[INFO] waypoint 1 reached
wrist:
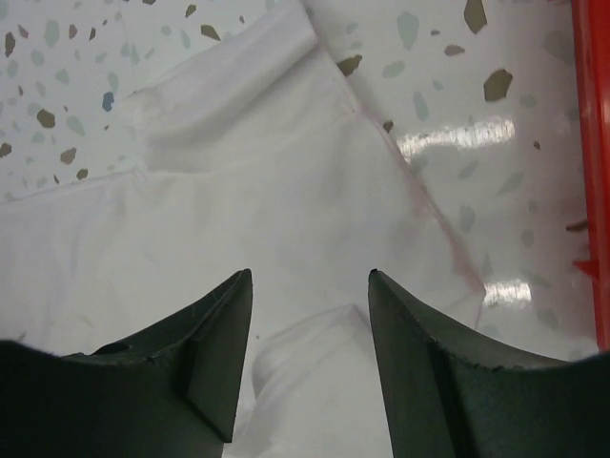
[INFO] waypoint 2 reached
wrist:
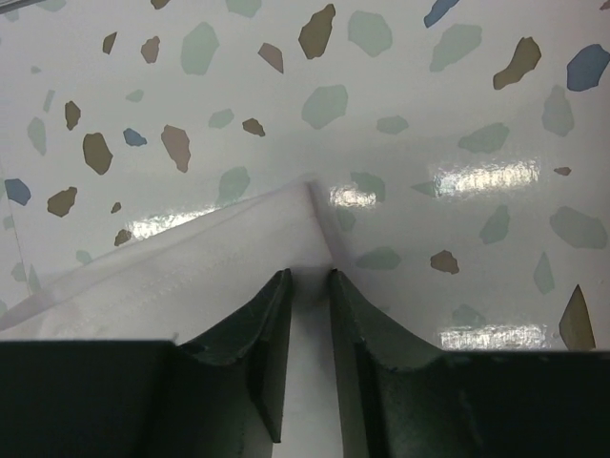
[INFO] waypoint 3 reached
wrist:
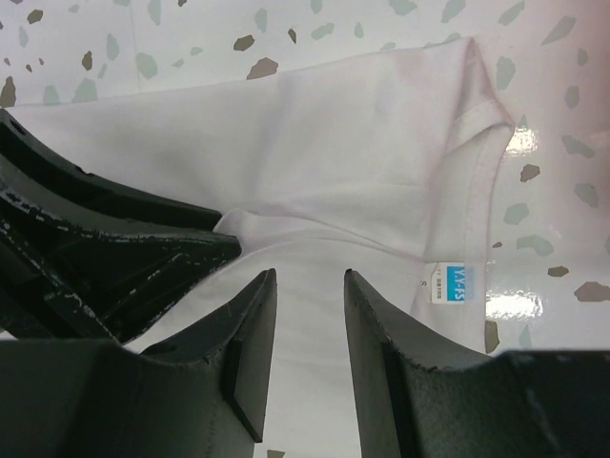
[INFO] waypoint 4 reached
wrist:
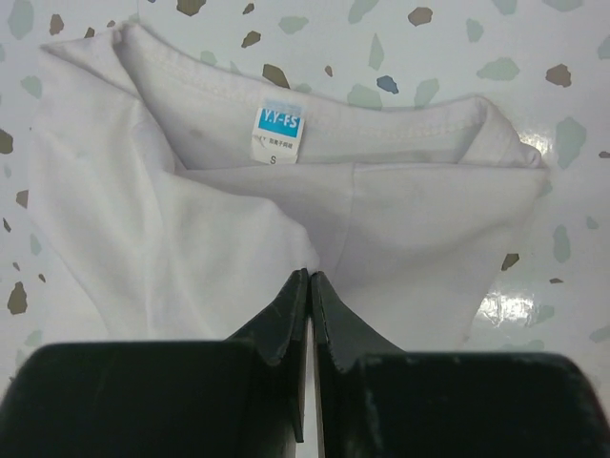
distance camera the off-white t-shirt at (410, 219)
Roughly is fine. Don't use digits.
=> one hundred eighty-four millimetres
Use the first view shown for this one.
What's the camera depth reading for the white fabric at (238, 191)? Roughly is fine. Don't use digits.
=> two hundred eighty-one millimetres
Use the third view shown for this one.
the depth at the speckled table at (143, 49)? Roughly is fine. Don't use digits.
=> two hundred forty-seven millimetres
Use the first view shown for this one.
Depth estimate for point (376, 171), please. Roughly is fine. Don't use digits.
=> two hundred forty-eight millimetres
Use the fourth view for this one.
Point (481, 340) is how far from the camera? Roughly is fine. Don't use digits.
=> one hundred ninety-one millimetres
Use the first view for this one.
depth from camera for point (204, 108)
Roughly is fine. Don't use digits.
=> two hundred seventy-three millimetres
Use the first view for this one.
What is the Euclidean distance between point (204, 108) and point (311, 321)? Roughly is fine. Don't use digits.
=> one hundred seventy-five millimetres
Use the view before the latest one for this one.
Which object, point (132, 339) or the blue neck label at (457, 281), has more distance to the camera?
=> the blue neck label at (457, 281)
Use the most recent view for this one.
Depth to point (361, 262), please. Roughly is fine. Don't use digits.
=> one hundred ninety-four millimetres
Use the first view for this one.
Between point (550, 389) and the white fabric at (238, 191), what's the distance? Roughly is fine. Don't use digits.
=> two hundred fifty-seven millimetres
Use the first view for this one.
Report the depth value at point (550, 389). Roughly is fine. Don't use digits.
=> forty-two millimetres
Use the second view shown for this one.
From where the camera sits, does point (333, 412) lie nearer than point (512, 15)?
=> no
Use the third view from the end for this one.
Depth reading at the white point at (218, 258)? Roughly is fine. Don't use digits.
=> one hundred sixty-two millimetres
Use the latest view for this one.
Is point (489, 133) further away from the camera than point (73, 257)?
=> no
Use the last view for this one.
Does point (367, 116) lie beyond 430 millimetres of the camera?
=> no
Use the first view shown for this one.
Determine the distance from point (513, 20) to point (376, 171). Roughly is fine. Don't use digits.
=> one hundred fourteen millimetres
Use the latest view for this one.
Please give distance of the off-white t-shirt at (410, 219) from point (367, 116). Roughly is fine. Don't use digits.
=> fifty-four millimetres
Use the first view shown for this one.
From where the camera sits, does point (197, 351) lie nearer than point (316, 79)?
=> yes
